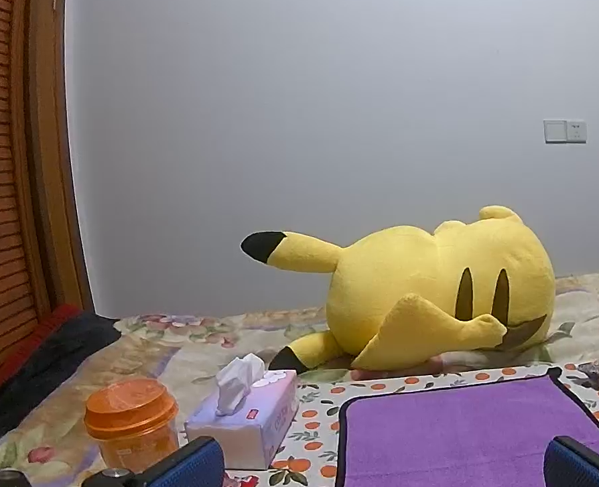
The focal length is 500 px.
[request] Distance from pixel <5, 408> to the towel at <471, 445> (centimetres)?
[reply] Roughly 68.3 centimetres.
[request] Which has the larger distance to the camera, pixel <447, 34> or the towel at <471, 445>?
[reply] Pixel <447, 34>.
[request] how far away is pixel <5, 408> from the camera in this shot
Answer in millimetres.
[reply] Roughly 658 millimetres.
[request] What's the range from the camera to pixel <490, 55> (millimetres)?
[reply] Roughly 1715 millimetres.
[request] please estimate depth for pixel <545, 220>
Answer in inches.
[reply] Roughly 69.0 inches.
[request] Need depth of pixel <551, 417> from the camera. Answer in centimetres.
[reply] Roughly 49.3 centimetres.
